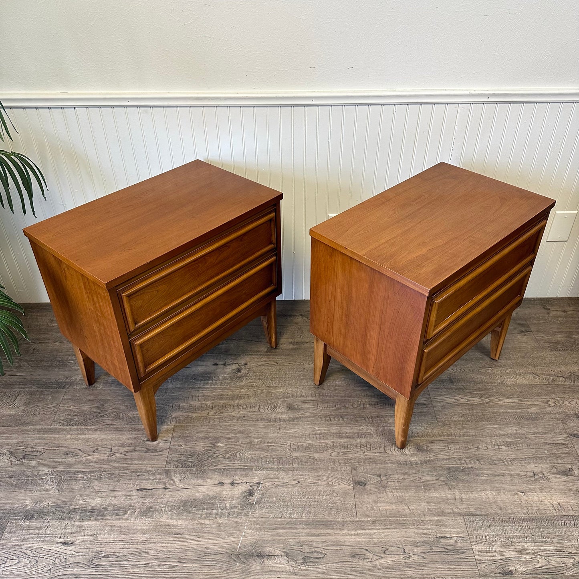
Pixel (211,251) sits 2.12 metres from the camera.
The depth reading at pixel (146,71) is 2.34 metres.
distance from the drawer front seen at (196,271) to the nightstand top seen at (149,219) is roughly 0.19 metres
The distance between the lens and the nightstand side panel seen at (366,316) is 2.06 metres.
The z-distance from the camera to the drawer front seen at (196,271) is 2.10 metres.
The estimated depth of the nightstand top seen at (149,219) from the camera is 2.12 metres.
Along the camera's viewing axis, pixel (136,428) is 2.30 metres out.
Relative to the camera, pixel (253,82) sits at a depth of 2.38 metres.
